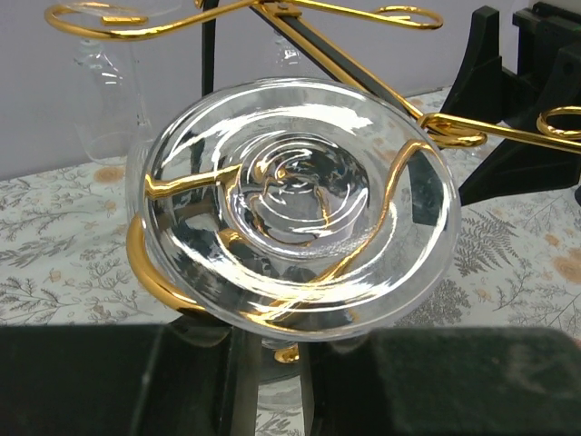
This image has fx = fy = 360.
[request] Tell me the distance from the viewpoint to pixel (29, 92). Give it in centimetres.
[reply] ~43.7 centimetres
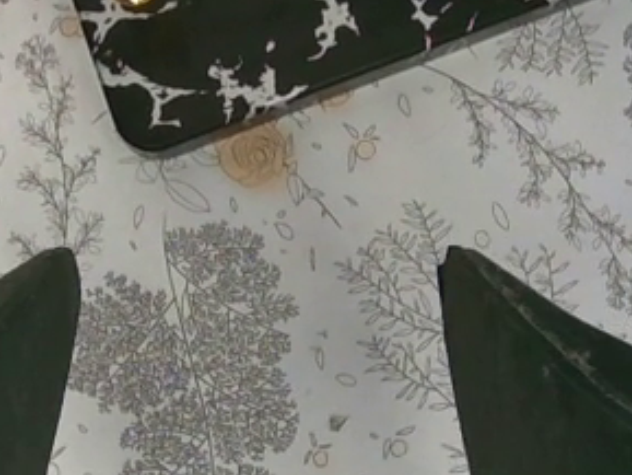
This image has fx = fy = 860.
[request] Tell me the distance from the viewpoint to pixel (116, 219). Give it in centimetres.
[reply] ~33.2 centimetres
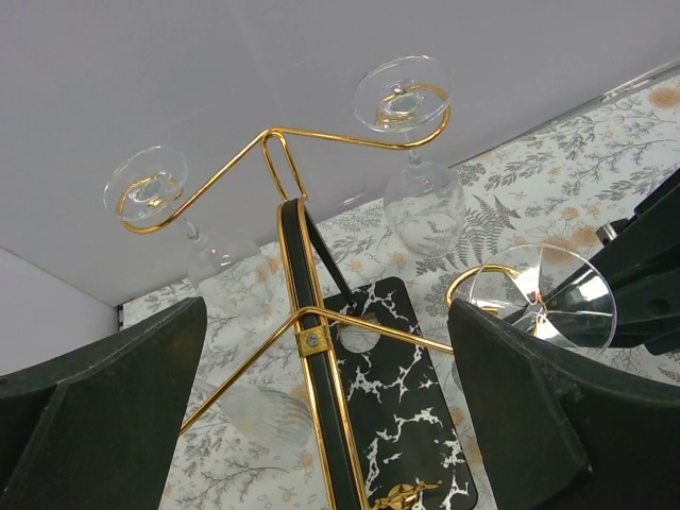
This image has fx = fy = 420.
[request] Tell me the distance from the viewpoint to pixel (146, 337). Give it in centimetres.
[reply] ~10.3 centimetres
